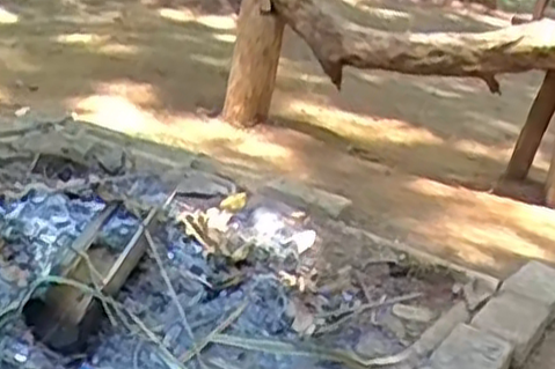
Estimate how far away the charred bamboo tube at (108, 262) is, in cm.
140.8
